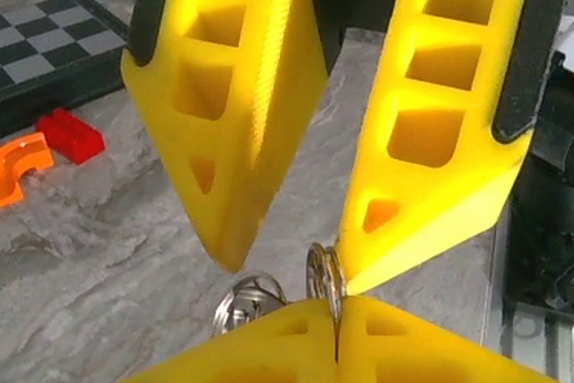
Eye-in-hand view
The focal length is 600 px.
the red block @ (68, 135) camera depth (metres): 0.55
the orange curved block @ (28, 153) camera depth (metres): 0.54
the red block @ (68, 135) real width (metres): 0.04
